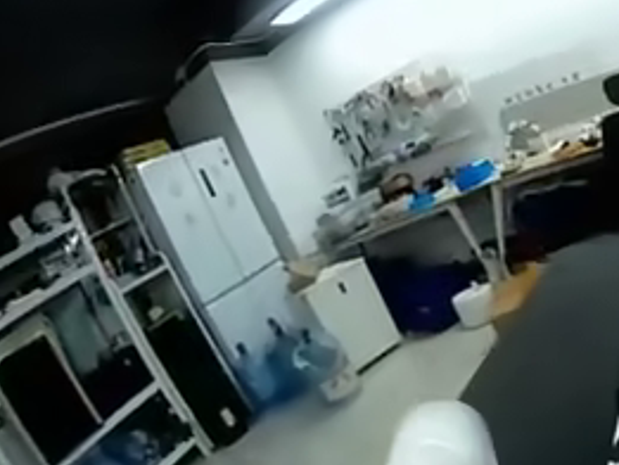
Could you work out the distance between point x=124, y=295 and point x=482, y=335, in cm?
My estimate is 225.0 centimetres.
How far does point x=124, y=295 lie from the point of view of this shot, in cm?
About 312.6 centimetres.
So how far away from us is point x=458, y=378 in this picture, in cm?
Estimated at 224.8 centimetres.
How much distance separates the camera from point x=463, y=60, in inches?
Point x=463, y=60 sits about 128.9 inches away.
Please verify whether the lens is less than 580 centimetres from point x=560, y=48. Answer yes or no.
yes
